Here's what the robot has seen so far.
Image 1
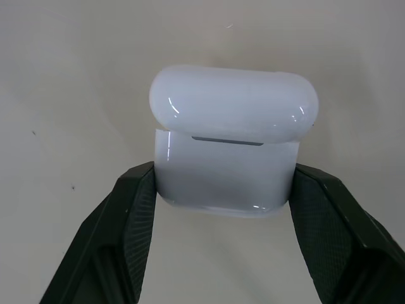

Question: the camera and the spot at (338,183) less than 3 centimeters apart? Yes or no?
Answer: No

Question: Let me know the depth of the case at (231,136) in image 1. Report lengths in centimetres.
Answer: Approximately 7.6 centimeters

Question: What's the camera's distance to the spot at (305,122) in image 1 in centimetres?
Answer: Approximately 7.1 centimeters

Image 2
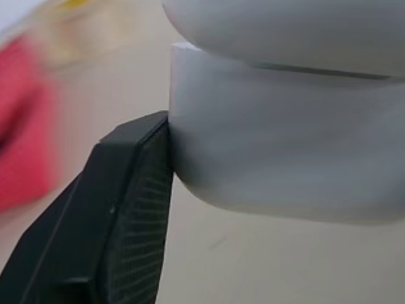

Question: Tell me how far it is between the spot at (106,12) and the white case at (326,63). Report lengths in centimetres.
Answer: Approximately 49.7 centimeters

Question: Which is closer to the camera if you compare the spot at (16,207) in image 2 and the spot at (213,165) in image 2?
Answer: The spot at (213,165) in image 2

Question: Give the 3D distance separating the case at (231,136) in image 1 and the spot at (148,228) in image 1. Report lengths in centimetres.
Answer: Approximately 4.0 centimeters

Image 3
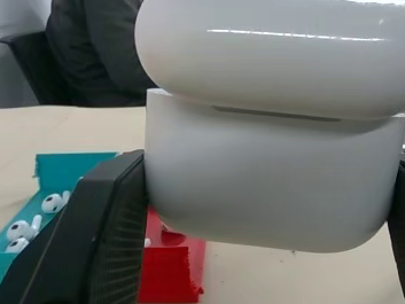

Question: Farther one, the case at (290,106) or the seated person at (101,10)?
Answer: The seated person

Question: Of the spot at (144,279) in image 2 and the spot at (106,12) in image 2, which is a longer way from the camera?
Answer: The spot at (106,12) in image 2

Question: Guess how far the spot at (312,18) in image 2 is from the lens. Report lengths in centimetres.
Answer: Approximately 7.3 centimeters

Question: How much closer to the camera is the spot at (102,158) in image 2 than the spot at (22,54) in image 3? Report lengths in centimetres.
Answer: 92.4 centimeters

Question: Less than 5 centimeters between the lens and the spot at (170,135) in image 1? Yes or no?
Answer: No

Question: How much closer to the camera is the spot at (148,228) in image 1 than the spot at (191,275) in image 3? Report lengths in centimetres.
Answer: 16.9 centimeters

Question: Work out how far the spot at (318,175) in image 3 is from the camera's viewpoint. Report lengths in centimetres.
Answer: Approximately 8.3 centimeters

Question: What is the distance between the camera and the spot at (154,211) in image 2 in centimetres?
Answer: Approximately 8.5 centimeters

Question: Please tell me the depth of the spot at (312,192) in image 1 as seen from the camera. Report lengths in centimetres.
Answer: Approximately 7.5 centimeters

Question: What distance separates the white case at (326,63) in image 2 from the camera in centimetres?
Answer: Approximately 7.8 centimeters

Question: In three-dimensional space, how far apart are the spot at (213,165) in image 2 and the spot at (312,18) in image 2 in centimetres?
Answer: Approximately 3.3 centimeters

